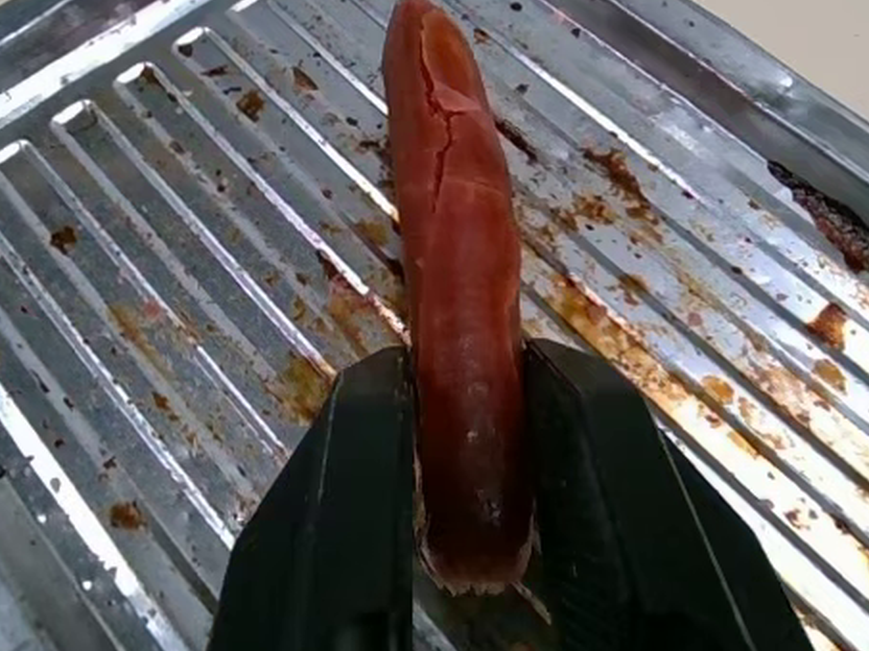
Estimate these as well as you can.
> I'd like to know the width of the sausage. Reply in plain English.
I'd say 0.6 in.
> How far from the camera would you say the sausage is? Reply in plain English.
Its depth is about 4.2 in.
